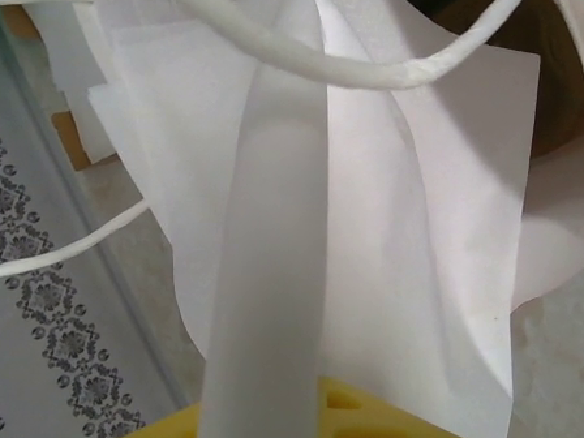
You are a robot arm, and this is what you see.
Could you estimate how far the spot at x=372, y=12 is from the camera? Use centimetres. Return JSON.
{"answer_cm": 17}

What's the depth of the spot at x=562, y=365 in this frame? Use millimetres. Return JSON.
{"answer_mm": 395}

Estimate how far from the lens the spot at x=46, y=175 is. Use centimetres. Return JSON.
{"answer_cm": 62}

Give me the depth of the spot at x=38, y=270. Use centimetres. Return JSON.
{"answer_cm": 57}

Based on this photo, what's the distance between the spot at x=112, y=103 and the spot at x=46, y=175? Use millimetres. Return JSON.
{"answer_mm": 505}

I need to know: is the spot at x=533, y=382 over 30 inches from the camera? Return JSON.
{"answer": false}

